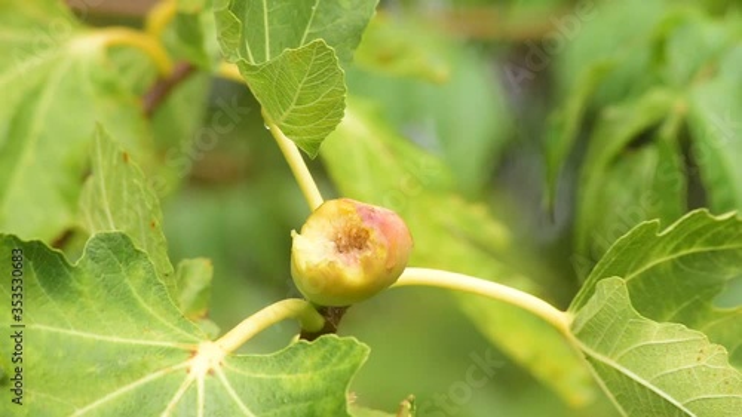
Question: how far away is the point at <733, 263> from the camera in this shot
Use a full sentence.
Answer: The camera sees the point at <733, 263> at a depth of 0.616 metres.

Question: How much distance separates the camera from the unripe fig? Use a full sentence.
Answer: The z-distance from the camera to the unripe fig is 0.553 metres.

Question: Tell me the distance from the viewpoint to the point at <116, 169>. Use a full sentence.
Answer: The distance from the camera to the point at <116, 169> is 0.615 metres.

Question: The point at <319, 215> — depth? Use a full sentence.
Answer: The camera sees the point at <319, 215> at a depth of 0.560 metres.

